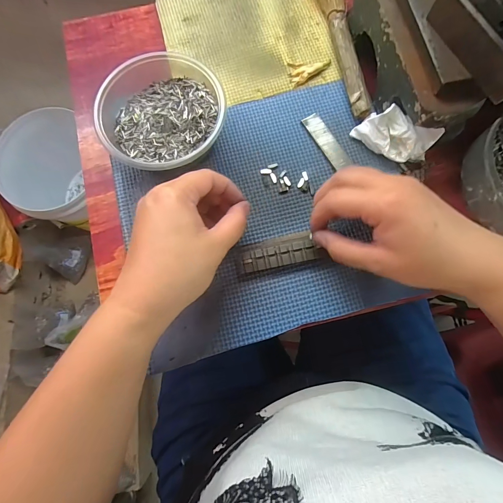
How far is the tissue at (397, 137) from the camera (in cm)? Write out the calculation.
Edge pixels: (355, 126), (423, 160)
Real size ≈ 7.2 cm
Size in pixels = √((423 - 355)² + (160 - 126)²) = 76 px
Focal length ≈ 310 px
Depth = focal length · real size / size in pixels = 310 · 7.2 / 76 = 29.4 cm
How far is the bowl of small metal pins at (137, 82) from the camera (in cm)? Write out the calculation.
Edge pixels: (93, 111), (226, 111)
Real size ≈ 12.7 cm
Size in pixels = 226 - 93 = 133 px
Depth = focal length · real size / size in pixels = 310 · 12.7 / 133 = 29.6 cm
